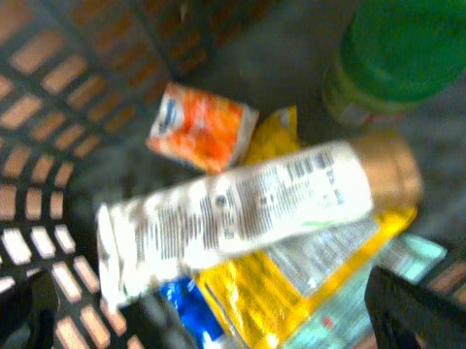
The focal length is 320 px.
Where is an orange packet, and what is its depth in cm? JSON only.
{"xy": [205, 124], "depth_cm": 22.5}
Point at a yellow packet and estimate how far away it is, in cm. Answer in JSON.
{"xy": [265, 290], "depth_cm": 20.7}
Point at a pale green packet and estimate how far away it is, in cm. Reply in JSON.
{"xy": [336, 326], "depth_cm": 19.9}
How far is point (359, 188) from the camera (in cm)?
17.8
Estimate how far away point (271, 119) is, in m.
0.237
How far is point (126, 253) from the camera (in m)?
0.214
